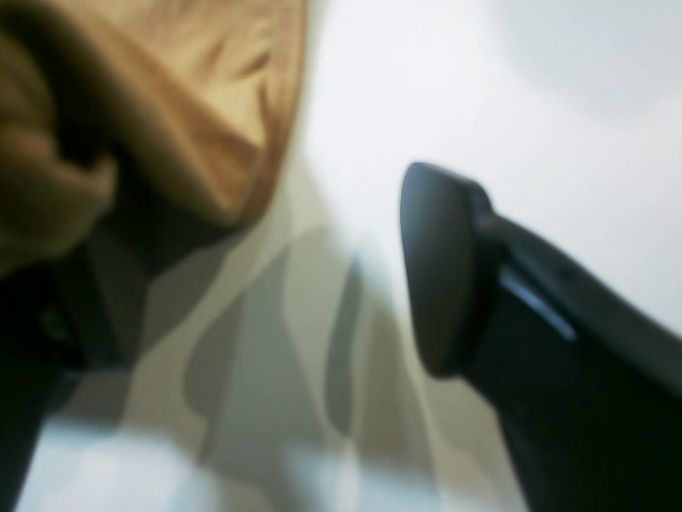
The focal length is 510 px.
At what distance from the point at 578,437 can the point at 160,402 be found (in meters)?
0.090

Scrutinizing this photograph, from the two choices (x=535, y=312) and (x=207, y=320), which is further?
(x=207, y=320)

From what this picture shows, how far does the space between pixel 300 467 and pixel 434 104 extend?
97mm

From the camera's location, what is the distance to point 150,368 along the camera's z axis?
0.121 meters

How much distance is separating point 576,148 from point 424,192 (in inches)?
2.51

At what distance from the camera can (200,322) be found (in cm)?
12.4

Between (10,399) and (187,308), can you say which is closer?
(10,399)

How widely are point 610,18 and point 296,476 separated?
5.69 inches

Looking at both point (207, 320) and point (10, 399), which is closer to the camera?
point (10, 399)

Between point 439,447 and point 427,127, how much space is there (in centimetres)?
7.9

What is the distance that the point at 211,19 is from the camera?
132 millimetres

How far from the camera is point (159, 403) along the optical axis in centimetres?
12.0

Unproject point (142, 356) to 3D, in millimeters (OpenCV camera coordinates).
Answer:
(-49, 25, 121)

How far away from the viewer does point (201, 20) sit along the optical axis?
132 mm

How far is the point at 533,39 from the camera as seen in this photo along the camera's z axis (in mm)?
142

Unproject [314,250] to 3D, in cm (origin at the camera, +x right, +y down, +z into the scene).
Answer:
(-0.7, -0.1, 12.9)

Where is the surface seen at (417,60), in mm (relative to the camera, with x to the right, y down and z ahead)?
(20, -52, 138)

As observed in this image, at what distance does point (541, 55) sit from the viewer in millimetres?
141

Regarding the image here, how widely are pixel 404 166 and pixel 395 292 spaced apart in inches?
1.28

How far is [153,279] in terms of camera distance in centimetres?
12.4

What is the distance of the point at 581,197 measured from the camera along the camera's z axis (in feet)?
0.450
